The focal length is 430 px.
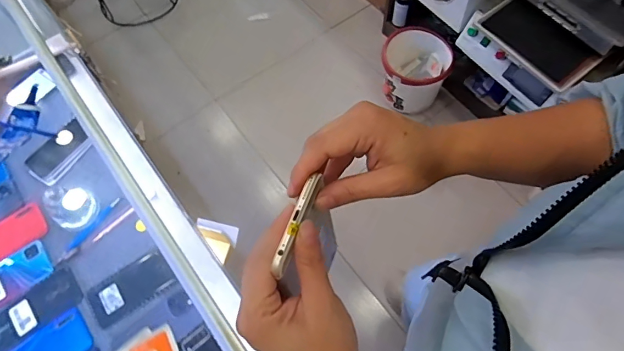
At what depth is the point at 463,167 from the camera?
12.36 inches

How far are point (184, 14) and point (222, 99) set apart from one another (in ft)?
1.419

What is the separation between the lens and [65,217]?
2.534 ft

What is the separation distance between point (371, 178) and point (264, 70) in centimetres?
148.8

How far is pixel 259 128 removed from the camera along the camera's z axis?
163.5 centimetres

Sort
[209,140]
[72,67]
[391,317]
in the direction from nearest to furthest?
[72,67] < [391,317] < [209,140]

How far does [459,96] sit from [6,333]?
1.458m

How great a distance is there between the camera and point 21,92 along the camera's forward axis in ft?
3.016

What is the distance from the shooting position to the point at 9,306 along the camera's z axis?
0.740m

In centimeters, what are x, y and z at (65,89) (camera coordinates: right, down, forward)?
(-35.1, -12.4, 61.7)

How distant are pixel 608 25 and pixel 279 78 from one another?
3.639 feet

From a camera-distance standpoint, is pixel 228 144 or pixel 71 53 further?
pixel 228 144

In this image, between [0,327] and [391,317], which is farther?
[391,317]

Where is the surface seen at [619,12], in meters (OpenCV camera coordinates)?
(0.736, -0.390, 0.971)

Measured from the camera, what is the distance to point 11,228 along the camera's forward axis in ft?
2.620

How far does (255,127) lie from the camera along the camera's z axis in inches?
64.36

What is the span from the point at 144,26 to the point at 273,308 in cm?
178.3

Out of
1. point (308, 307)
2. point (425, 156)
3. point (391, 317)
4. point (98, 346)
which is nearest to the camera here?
point (308, 307)

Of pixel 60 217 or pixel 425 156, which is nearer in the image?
pixel 425 156

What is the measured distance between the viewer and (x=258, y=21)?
1.783 m

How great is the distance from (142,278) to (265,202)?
77.7 centimetres

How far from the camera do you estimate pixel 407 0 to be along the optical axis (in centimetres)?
149.8

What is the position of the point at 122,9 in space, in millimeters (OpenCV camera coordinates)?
(-803, -708, 1806)
